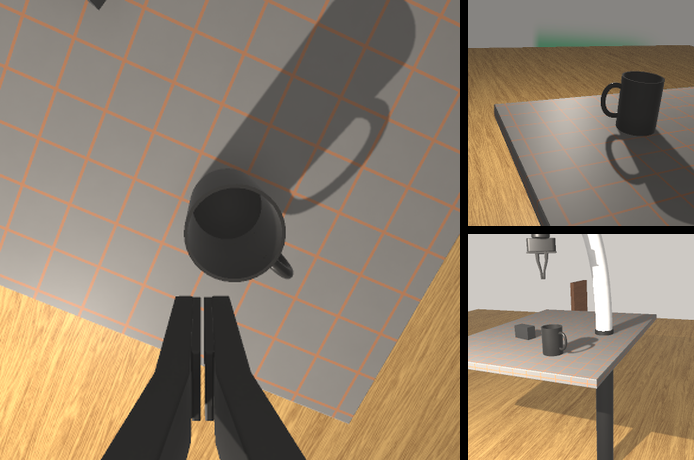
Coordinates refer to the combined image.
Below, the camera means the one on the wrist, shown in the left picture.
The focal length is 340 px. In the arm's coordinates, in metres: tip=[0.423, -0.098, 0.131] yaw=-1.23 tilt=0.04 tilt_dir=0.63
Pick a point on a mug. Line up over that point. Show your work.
Mug: pixel (234, 228)
Spot straight below the gripper: (204, 198)
Offset right in the picture ≈ 0.034 m
Offset up in the picture ≈ -0.054 m
Picture right, in the arm's axes = (cos(yaw), sin(yaw)) = (cos(-1.23), sin(-1.23)) = (0.334, -0.942)
Picture up, in the arm's axes = (-sin(yaw), cos(yaw)) = (0.942, 0.334)
Move = offset right × picture right + offset up × picture up = 0.034 × (0.334, -0.942) + (-0.054) × (0.942, 0.334) = (-0.040, -0.050) m
Goal = tip + move = (0.423, -0.098) + (-0.040, -0.050) = (0.383, -0.148) m
Distance to move = √((-0.040)² + (-0.050)²) = 0.064 m
Lined up before moving (within 0.02 m)? 0.064 ≥ 0.02, so no
